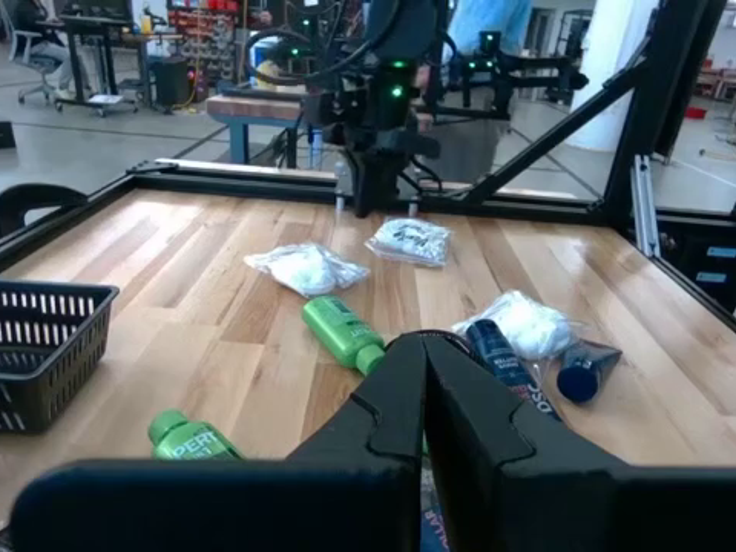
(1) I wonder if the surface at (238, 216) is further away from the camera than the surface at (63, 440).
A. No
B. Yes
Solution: B
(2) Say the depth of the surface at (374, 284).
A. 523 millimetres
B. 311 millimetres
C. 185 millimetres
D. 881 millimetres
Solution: A
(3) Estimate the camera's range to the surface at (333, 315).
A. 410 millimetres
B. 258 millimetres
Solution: A
